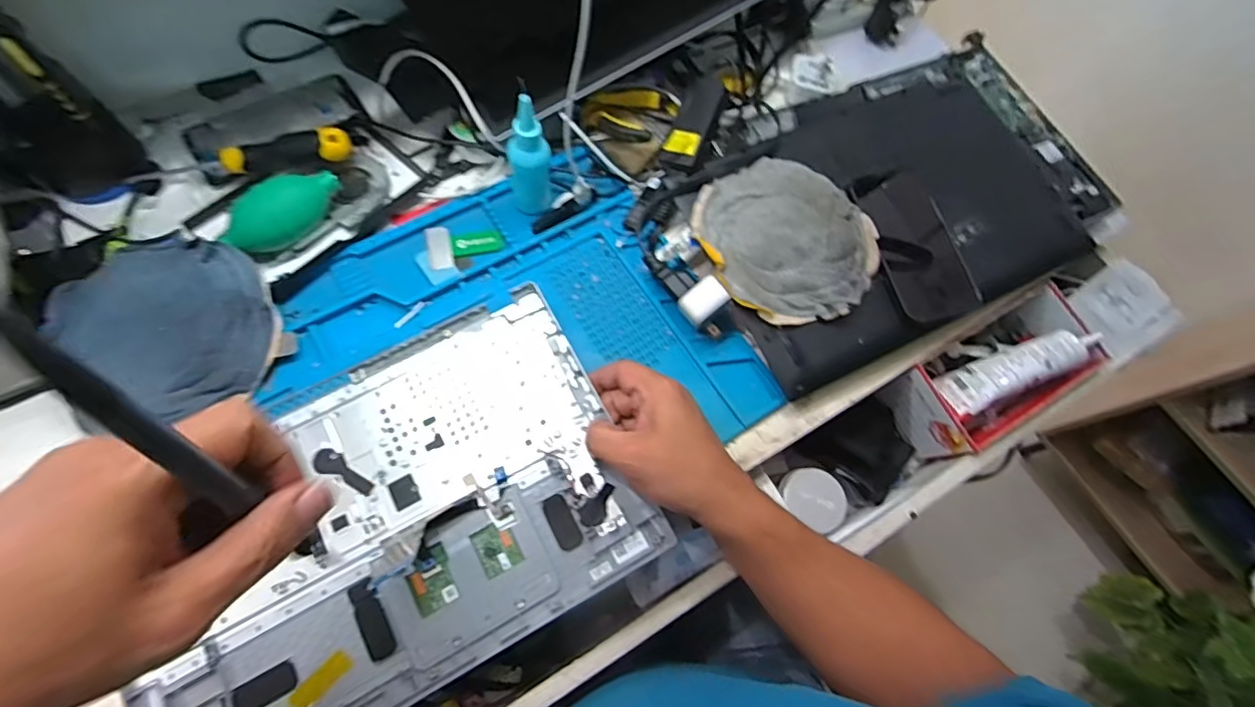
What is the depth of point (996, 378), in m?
0.51
